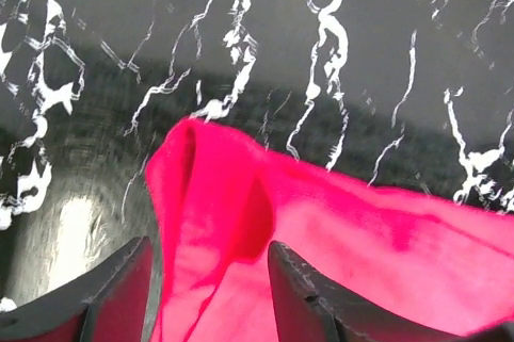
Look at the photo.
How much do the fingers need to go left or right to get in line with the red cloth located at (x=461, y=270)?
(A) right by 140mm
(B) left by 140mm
A
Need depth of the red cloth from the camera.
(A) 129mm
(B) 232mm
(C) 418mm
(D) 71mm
B
